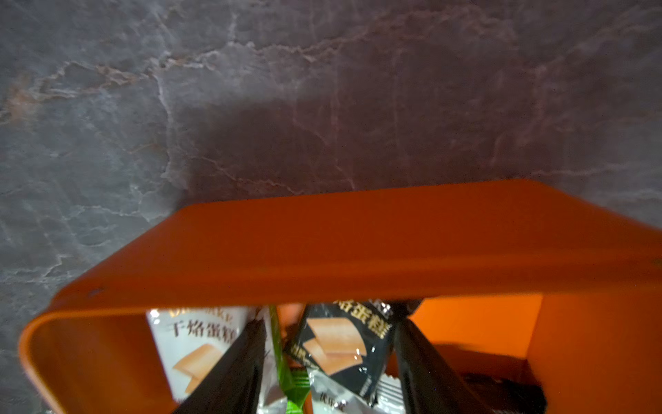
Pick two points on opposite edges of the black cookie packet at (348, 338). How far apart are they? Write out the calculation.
Actual span ≈ 4.6 cm
Edges: (302, 315), (388, 358)
Span in the image = √((388 - 302)² + (358 - 315)²) = 96 px
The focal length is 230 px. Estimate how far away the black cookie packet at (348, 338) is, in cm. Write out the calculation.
Distance = focal length × actual span / span in the image = 230 × 4.6 / 96 = 11.0 cm
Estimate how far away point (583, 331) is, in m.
0.094
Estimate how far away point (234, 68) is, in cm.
9.2
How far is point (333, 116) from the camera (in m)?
0.096
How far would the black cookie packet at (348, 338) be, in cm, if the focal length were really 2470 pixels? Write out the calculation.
Distance = focal length × actual span / span in the image = 2470 × 4.6 / 96 = 118.4 cm
